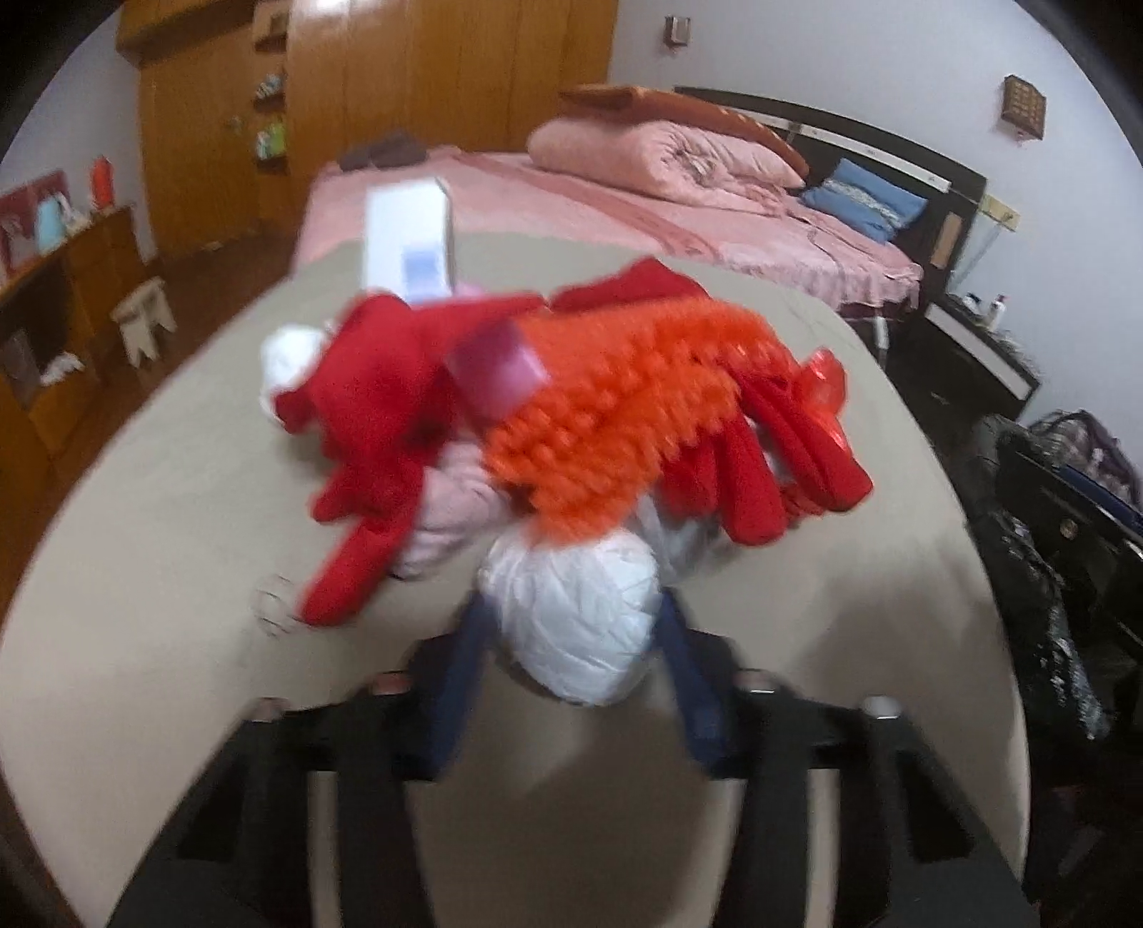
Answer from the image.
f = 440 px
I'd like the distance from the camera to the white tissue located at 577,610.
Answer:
around 105mm
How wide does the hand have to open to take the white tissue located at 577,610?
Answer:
around 42mm
